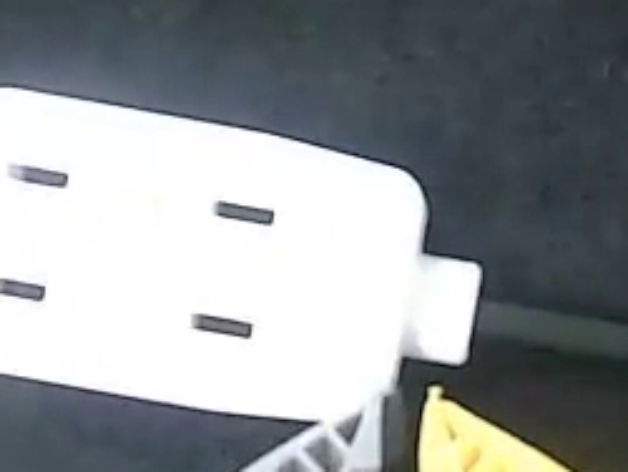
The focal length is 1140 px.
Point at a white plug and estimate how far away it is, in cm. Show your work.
Pixel: (136, 254)
Endpoints: (182, 406), (231, 129)
Apparent span = sqrt((231 - 182)**2 + (406 - 129)**2) = 281 px
Real span ~ 3.0 cm
Distance = focal length * real span / apparent span = 1140 * 3.0 / 281 = 12.2 cm
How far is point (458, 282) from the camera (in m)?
0.13
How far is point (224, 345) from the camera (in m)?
0.12
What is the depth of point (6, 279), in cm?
12.3
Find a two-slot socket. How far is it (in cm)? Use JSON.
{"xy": [31, 174], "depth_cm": 12.4}
